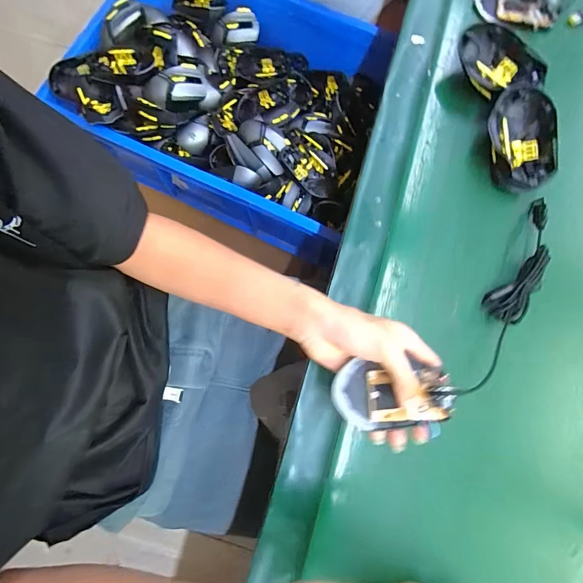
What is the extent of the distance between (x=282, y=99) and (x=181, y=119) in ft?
0.71

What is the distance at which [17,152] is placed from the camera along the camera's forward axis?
204mm

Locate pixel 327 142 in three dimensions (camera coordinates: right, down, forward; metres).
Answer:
(0.067, -0.272, 0.617)

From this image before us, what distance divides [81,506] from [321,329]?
323mm

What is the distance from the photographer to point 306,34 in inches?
28.92

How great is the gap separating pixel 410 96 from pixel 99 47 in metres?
0.58

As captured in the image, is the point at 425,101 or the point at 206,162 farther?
the point at 206,162

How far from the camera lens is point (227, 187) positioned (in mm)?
601

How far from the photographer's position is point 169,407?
1.304ft

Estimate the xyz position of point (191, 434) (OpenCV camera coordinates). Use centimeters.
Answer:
(-13.3, 19.1, 44.3)

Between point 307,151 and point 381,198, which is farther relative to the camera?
point 307,151

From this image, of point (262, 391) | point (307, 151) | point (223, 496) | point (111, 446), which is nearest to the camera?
point (111, 446)

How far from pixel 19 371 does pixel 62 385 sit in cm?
5.4

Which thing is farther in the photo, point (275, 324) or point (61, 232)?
point (275, 324)

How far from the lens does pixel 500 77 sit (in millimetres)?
420

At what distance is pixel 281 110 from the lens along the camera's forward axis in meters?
0.68

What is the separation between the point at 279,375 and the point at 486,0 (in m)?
0.93

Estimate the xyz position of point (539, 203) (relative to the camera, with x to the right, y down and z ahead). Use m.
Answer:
(0.296, -0.104, 0.400)

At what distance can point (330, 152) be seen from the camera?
0.62m

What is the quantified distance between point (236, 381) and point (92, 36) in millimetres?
691

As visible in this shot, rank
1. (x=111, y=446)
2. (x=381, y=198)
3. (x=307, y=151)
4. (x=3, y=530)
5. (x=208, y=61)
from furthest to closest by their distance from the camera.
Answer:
(x=208, y=61), (x=307, y=151), (x=381, y=198), (x=111, y=446), (x=3, y=530)

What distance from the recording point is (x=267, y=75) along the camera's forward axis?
2.439ft

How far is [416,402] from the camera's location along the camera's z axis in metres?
0.30
